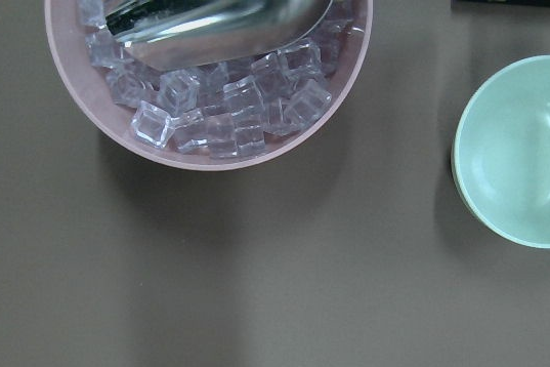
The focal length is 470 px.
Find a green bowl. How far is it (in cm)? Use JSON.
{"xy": [538, 156], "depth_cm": 38.5}
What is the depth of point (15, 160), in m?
0.39
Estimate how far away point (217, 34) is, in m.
0.30
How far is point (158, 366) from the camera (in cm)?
39.5
